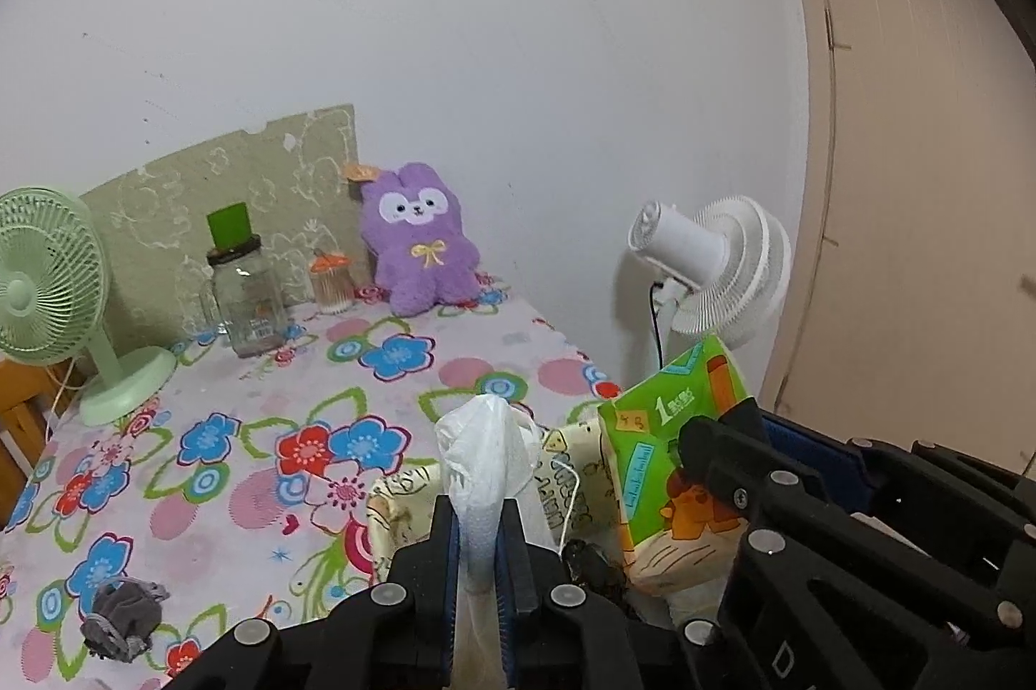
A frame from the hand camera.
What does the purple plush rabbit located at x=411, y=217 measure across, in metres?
0.118 m

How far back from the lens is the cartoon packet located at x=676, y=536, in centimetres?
12.2 cm

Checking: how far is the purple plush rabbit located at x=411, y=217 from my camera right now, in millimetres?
522 mm

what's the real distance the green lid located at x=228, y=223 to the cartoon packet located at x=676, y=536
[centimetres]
51.7 cm

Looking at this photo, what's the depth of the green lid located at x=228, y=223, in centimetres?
42.4 cm

